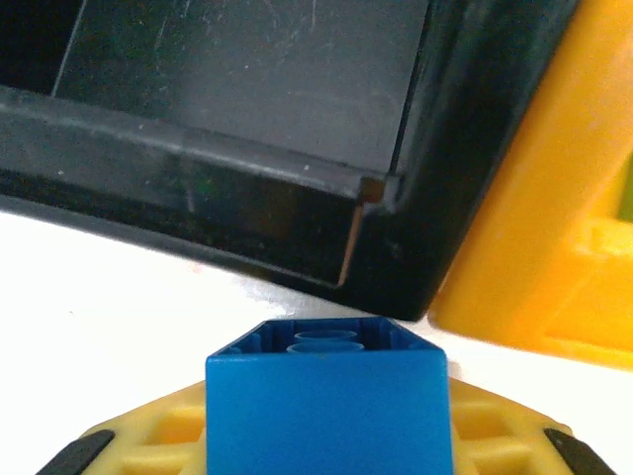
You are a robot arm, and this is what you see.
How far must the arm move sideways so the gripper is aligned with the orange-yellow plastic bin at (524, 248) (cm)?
right: 2.6 centimeters

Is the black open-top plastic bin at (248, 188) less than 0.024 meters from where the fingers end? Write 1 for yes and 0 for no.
0

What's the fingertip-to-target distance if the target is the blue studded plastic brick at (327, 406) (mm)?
46 millimeters

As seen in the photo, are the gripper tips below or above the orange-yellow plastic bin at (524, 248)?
below

